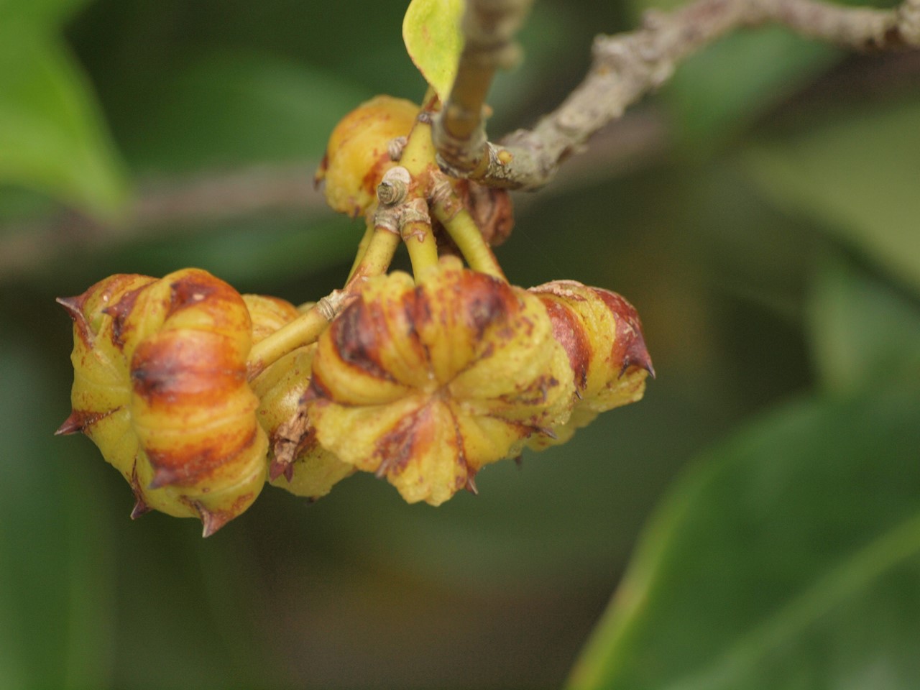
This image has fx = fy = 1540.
Prompt: Quick one: depth of the star-shaped seed pod @ 436,378? Round it.
Response: Looks like 0.11 meters.

Prompt: Work out how far the cluster of fruit @ 358,374 is from the camera's viewpoint. Round it.
Response: Around 0.11 meters.

Prompt: Tell me the distance from the camera to the spot at pixel 709,19. Round it.
Response: Approximately 0.16 meters.

